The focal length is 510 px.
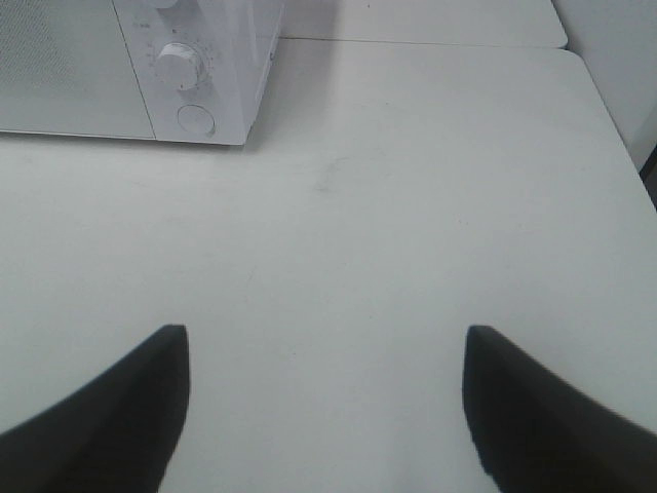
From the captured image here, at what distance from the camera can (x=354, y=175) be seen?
0.52 meters

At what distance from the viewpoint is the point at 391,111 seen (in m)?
0.59

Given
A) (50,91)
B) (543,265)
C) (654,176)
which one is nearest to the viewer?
(543,265)

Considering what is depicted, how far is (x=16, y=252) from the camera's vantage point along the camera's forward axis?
45.1 cm

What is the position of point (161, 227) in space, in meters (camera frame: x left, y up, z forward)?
(0.153, 0.000, 0.470)

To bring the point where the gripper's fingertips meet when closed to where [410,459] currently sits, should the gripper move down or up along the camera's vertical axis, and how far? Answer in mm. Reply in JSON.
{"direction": "down", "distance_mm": 120}

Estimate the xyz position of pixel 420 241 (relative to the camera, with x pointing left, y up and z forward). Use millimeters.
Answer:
(-82, -13, 460)

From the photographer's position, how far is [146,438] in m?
0.09

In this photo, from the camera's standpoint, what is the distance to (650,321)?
16.03 inches

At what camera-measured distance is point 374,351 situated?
1.273ft

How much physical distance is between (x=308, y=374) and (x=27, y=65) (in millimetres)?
378

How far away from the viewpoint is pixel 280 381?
0.37 meters

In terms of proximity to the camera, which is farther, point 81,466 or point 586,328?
point 586,328

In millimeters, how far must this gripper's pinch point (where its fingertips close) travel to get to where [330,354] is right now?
274

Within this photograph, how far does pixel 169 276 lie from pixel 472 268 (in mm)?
258

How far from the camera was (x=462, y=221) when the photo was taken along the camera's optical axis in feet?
1.56

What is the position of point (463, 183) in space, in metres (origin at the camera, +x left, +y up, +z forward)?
(-0.134, 0.044, 0.511)

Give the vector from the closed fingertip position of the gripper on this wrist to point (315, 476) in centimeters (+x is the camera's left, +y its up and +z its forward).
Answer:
(0.9, -12.8, 21.0)

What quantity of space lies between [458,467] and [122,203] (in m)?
0.37

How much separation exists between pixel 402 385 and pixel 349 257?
0.12 meters

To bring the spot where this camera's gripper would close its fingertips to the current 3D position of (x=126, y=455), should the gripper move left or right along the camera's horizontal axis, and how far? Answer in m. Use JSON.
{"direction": "left", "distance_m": 0.033}

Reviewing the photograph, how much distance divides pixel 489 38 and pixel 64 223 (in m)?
0.57

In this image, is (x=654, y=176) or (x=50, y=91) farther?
(x=654, y=176)

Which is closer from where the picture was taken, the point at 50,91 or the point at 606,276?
the point at 606,276

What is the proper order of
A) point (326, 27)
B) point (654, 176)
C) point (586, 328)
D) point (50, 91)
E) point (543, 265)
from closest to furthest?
point (586, 328), point (543, 265), point (50, 91), point (654, 176), point (326, 27)

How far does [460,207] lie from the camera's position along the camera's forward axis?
48.8cm

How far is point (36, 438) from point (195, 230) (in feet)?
1.33
